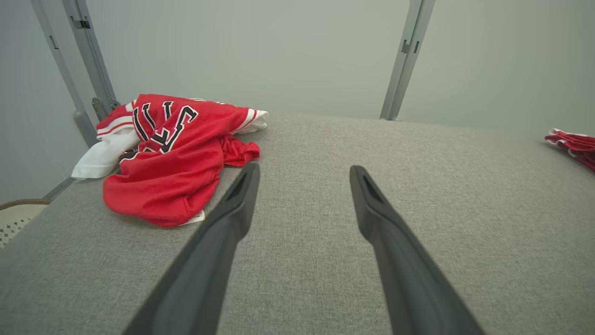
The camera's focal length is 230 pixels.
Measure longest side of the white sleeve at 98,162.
about 3 inches
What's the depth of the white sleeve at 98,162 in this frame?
about 11 inches
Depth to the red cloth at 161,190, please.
about 9 inches
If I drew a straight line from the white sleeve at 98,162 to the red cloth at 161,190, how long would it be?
about 5 inches
